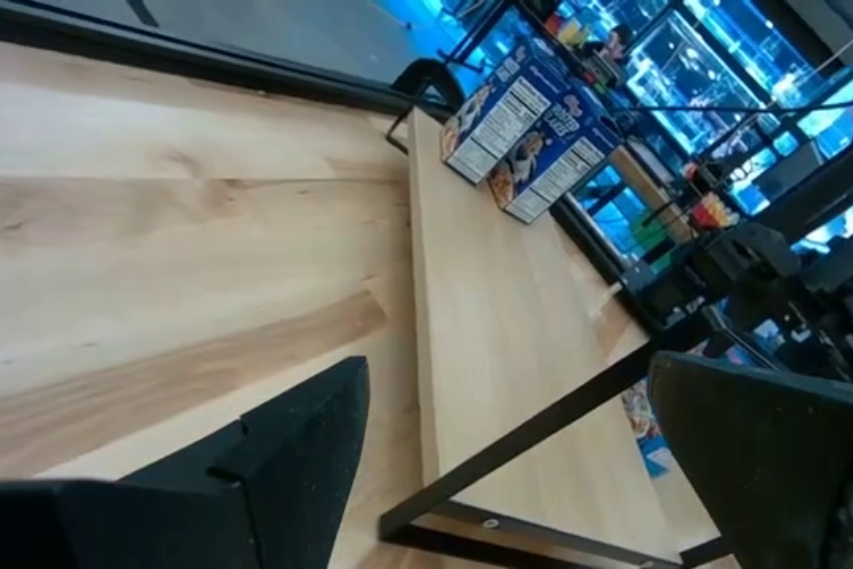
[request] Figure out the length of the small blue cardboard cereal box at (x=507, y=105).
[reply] roughly 5.1 inches
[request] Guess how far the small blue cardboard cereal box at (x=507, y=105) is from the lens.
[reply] roughly 17.3 inches
